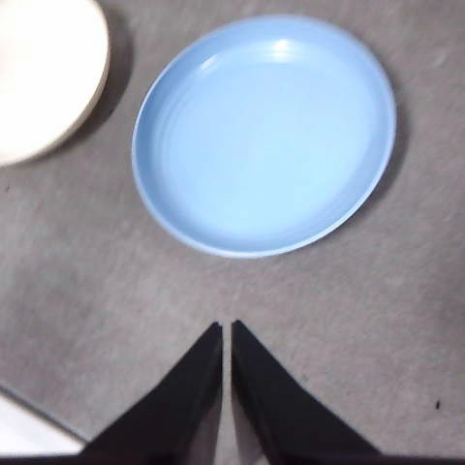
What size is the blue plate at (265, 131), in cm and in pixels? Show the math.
Physical span: about 19.8 cm
Edges: (146, 203), (382, 70)
Span in the image = sqrt((382 - 146)^2 + (203 - 70)^2) = 271 px
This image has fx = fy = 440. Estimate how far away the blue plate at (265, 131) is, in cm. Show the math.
Distance = focal length * physical span / span in the image = 440 * 19.8 / 271 = 32.1 cm
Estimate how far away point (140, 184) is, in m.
0.345
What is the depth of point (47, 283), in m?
0.372
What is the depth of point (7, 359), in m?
0.362
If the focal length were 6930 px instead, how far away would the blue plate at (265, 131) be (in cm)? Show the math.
Distance = focal length * physical span / span in the image = 6930 * 19.8 / 271 = 506.3 cm
